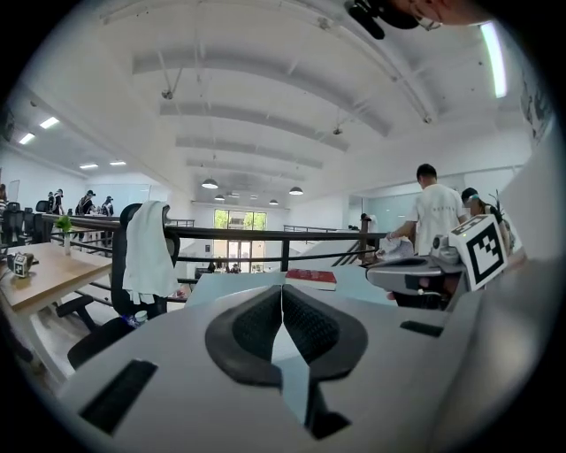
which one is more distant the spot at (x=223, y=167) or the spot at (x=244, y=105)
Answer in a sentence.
That would be the spot at (x=223, y=167).

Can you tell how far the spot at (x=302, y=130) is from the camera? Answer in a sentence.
Its depth is about 3.41 metres.

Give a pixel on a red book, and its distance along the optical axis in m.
(x=309, y=279), 0.68 metres

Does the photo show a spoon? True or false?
False

